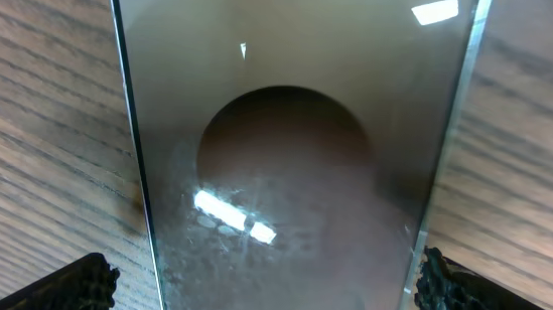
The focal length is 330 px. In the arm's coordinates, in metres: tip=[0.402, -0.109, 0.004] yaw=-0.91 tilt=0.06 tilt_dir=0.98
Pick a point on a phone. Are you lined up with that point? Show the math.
Phone: pixel (298, 69)
Going straight down, the gripper lands at: (266, 242)
Error right in the picture ≈ 0.008 m
Error up in the picture ≈ 0.056 m
Picture right, in the arm's axes = (cos(yaw), sin(yaw)) = (cos(-0.91), sin(-0.91)) = (0.614, -0.790)
Picture up, in the arm's axes = (-sin(yaw), cos(yaw)) = (0.790, 0.614)
Move = error right × picture right + error up × picture up = 0.008 × (0.614, -0.790) + 0.056 × (0.790, 0.614) = (0.049, 0.028) m
Goal = tip + move = (0.402, -0.109) + (0.049, 0.028) = (0.451, -0.081) m
Distance to move = √(0.049² + 0.028²) = 0.056 m
Lined up (within 0.02 m)? 0.056 ≥ 0.02, so no
